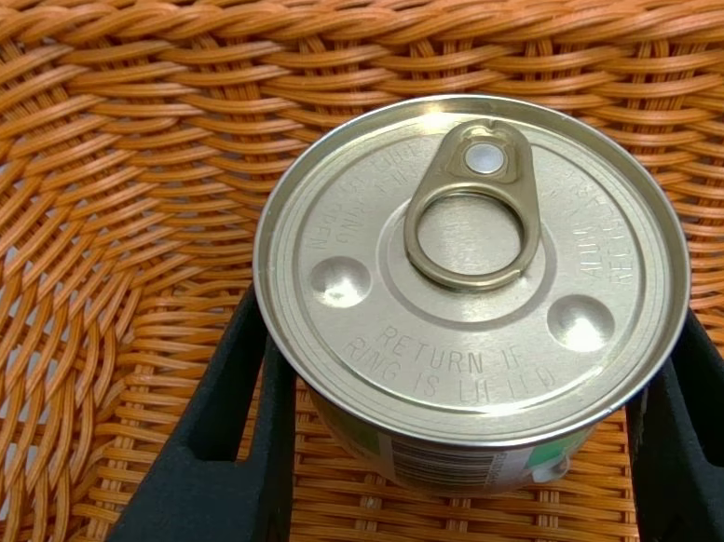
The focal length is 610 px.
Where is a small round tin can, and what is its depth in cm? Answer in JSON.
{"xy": [471, 250], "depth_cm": 9.5}
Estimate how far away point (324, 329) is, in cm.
9.2
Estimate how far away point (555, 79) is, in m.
0.139
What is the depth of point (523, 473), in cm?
9.5
